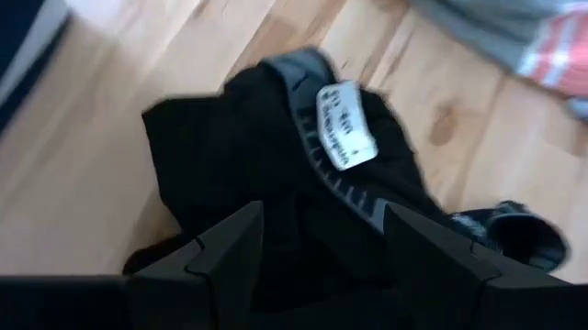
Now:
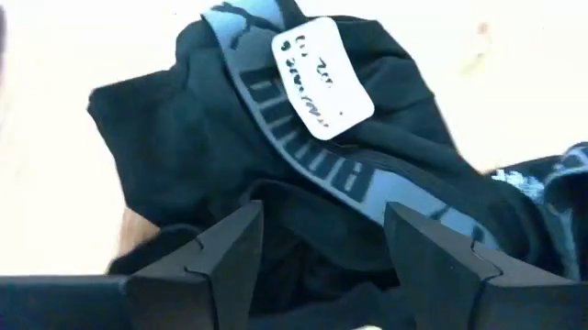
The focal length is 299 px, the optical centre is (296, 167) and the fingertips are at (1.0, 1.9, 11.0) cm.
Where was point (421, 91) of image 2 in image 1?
[405, 148]
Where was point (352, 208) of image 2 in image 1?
[364, 221]
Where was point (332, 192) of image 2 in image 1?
[350, 206]
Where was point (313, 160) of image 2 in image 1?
[336, 182]
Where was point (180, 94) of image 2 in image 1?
[230, 116]
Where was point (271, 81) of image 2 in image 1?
[313, 118]
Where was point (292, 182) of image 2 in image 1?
[316, 198]
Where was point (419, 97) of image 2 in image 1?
[405, 152]
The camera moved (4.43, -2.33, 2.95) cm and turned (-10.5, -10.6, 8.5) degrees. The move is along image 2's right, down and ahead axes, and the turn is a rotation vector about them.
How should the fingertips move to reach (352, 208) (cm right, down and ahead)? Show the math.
In image 1: (364, 221)
Lens distortion: small
Without the rotation = (364, 221) rotated by (10.5, 10.6, -8.5) degrees = (428, 152)
Disparity in x = 428 − 352 = 76 px
Pixels from centre = 428 − 296 = 132 px
Depth = (focal length × move right − pixels from centre × move ahead) ÷ disparity = (299 × 4.43 − 132 × 2.95) ÷ 76 = (1324.57 − 389.4) ÷ 76 = 935.17 ÷ 76 = 12.3 cm
Right of the camera = (x − centre x) × depth ÷ focal length = (352 − 296) × 12.3 ÷ 299 = 2.3 cm
Down from the camera = (y − centre y) × depth ÷ focal length = (208 − 167) × 12.3 ÷ 299 = 1.7 cm
From the fingertips = (right, down, depth) − fingertips = (2.3, 1.7, 12.3) − (1.0, 1.9, 11.0) = (1.3, -0.2, 1.3) cm
Between the fingers? maybe
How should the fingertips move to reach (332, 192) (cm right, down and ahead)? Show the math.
In image 1: (350, 206)
Lens distortion: small
Without the rotation = (350, 206) rotated by (10.5, 10.6, -8.5) degrees = (411, 139)
Disparity in x = 411 − 332 = 79 px
Pixels from centre = 411 − 296 = 115 px
Depth = (focal length × move right − pixels from centre × move ahead) ÷ disparity = (299 × 4.43 − 115 × 2.95) ÷ 79 = (1324.57 − 339.25) ÷ 79 = 985.32 ÷ 79 = 12.5 cm
Right of the camera = (x − centre x) × depth ÷ focal length = (332 − 296) × 12.5 ÷ 299 = 1.5 cm
Down from the camera = (y − centre y) × depth ÷ focal length = (192 − 167) × 12.5 ÷ 299 = 1.0 cm
From the fingertips = (right, down, depth) − fingertips = (1.5, 1.0, 12.5) − (1.0, 1.9, 11.0) = (0.5, -0.9, 1.5) cm
Between the fingers? no
